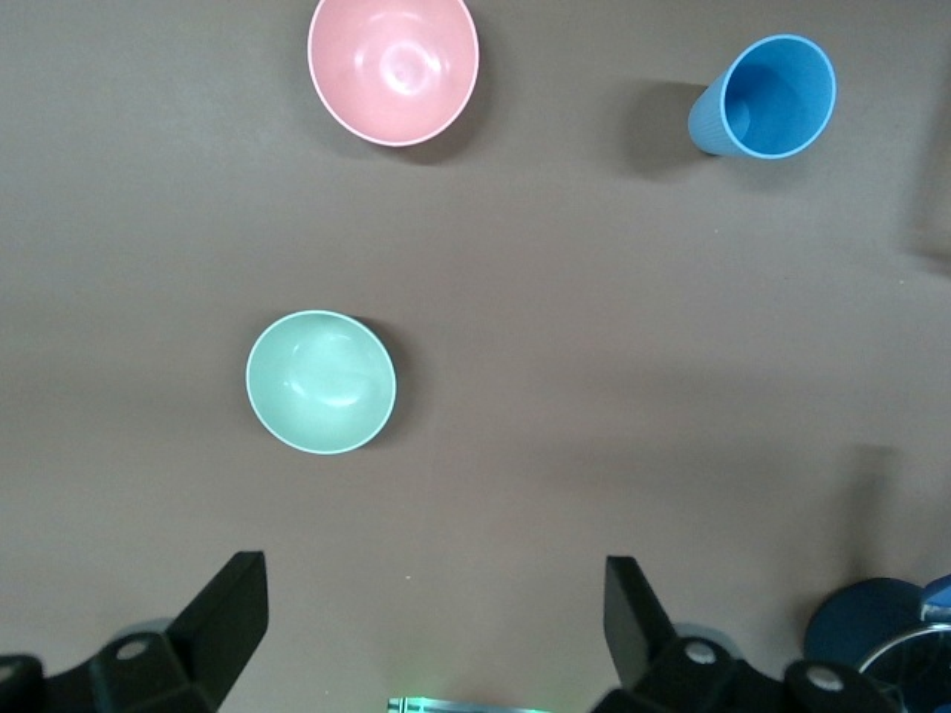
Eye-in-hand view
> Left or right: which way must the jaws travel to line up with the green bowl at [321, 378]?
A: left
B: right
A
